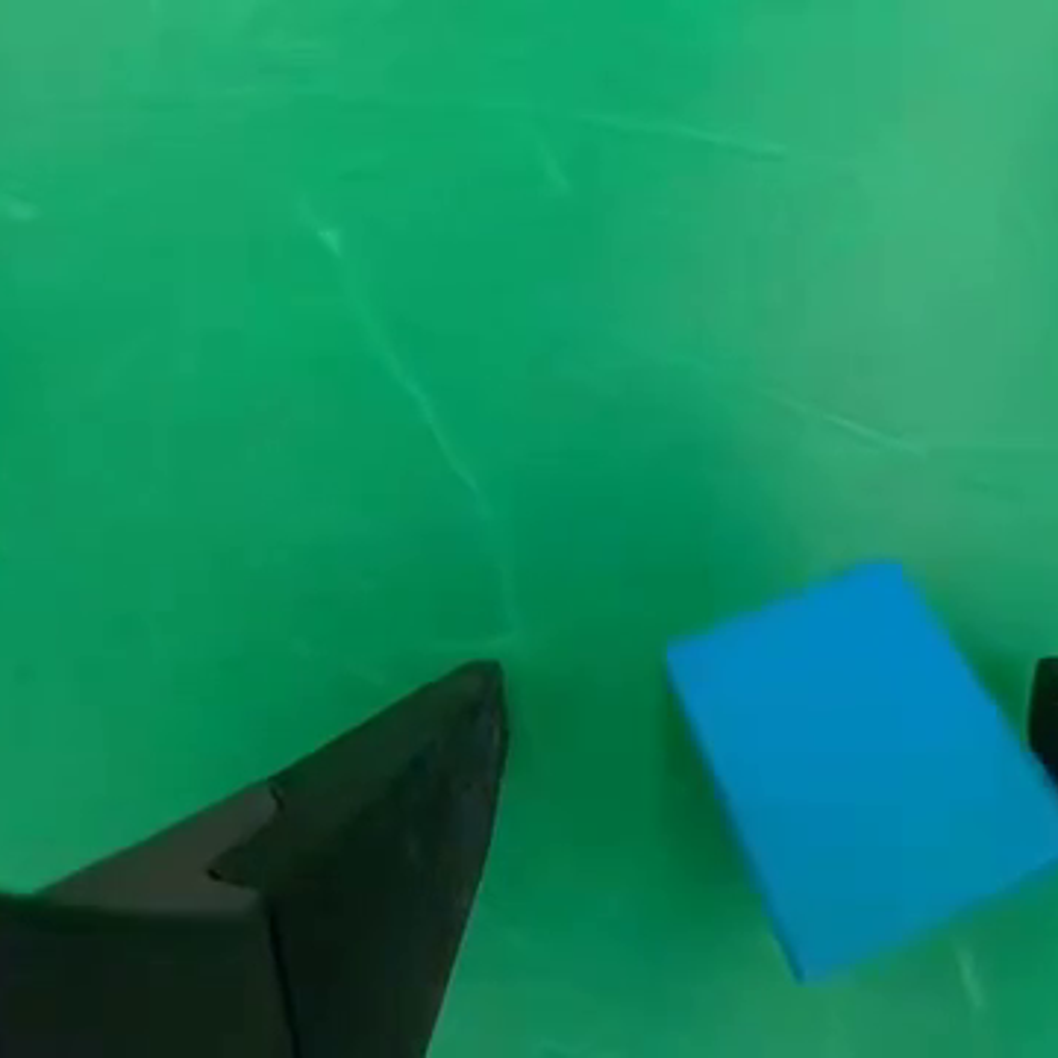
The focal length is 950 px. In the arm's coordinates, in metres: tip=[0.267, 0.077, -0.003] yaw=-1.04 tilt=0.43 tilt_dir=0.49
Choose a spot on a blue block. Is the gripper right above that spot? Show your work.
Blue block: at (874, 765)
Going straight down, the gripper lands at: (763, 690)
Error right in the picture: about 0.009 m
Error up in the picture: about -0.006 m
Picture right, in the arm's axes = (cos(yaw), sin(yaw)) = (cos(-1.04), sin(-1.04)) = (0.506, -0.862)
Picture up, in the arm's axes = (-sin(yaw), cos(yaw)) = (0.862, 0.506)
Move = error right * picture right + error up * picture up = 0.009 * (0.506, -0.862) + (-0.006) * (0.862, 0.506) = (-0.001, -0.011) m
Goal = tip + move = (0.267, 0.077) + (-0.001, -0.011) = (0.266, 0.066) m
Distance to move = sqrt((-0.001)^2 + (-0.011)^2) = 0.011 m
Lined up (within 0.02 m)? 0.011 < 0.02, so yes
